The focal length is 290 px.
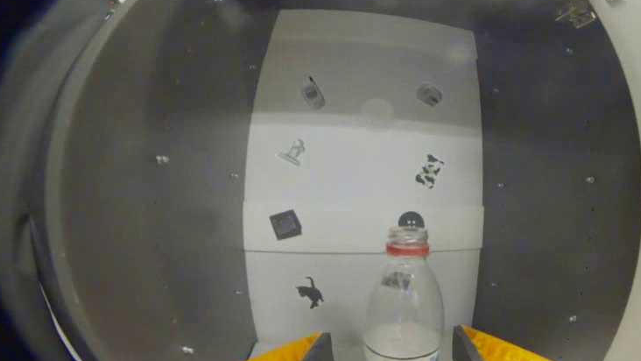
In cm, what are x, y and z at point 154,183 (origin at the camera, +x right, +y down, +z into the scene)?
(-12.1, 0.0, 17.5)

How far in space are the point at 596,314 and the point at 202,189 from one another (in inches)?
15.99

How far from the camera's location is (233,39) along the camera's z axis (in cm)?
27.8

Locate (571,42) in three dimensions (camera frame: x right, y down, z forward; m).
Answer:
(0.254, -0.184, 0.175)

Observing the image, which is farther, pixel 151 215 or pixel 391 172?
pixel 391 172

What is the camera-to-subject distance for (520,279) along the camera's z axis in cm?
26.9

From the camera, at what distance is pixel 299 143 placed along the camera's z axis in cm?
40.8

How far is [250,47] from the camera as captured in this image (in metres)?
0.34

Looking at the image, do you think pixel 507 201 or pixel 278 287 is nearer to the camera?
pixel 507 201

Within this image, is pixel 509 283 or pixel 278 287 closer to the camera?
pixel 509 283

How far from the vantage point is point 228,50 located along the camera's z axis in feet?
0.91

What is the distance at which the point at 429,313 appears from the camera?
6.72 inches

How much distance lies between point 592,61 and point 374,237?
1.246ft

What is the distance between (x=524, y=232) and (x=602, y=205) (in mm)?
133

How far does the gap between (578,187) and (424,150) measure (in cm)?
24.0

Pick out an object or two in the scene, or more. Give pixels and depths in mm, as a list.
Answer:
- cabinet (184, 225): 220 mm

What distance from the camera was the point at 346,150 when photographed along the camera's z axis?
40.6 centimetres

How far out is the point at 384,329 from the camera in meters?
0.17
